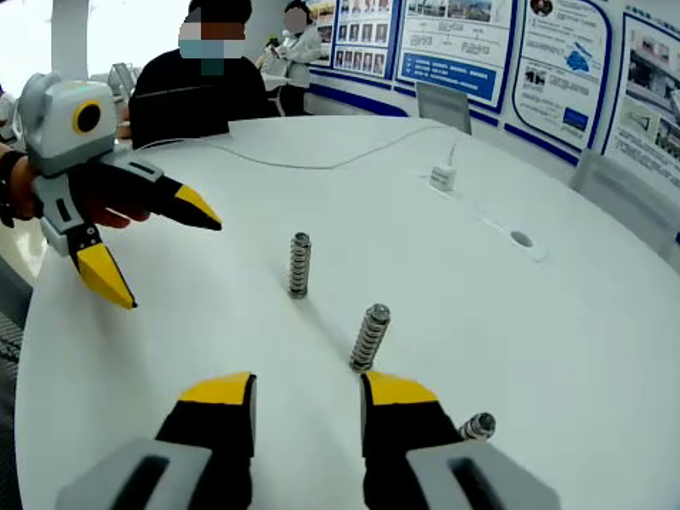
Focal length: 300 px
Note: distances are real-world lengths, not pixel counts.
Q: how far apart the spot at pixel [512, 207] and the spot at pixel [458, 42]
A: ~222.4 centimeters
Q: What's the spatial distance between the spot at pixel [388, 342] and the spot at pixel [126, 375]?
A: ~19.5 centimeters
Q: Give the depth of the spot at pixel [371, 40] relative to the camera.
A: ~262.9 centimeters
